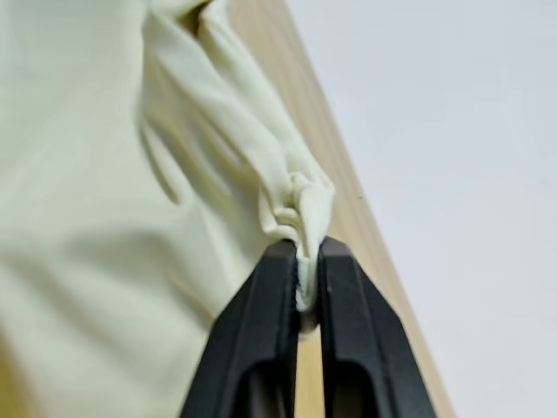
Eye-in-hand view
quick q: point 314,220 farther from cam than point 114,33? no
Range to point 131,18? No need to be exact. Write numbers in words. seventeen centimetres
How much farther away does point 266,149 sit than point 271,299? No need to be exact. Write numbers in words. four centimetres
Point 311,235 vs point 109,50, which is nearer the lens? point 311,235
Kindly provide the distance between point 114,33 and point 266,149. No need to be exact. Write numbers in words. fifteen centimetres
